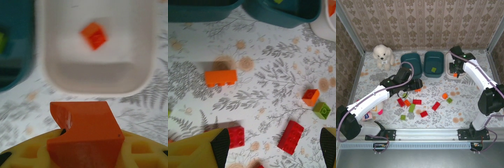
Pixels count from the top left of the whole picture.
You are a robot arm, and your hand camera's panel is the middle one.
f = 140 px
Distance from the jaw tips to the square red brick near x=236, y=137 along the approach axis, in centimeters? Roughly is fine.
Around 10cm forward.

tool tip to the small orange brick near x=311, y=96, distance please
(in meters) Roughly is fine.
It's 0.24m.

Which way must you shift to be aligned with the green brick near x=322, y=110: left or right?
Right for the green brick near x=322, y=110.

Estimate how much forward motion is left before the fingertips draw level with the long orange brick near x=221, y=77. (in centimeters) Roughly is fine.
Something like 13cm.

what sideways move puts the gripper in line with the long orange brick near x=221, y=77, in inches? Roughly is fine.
About 3in left, I think.

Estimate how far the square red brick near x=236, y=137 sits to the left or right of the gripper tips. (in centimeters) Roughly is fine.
Something like 6cm left.

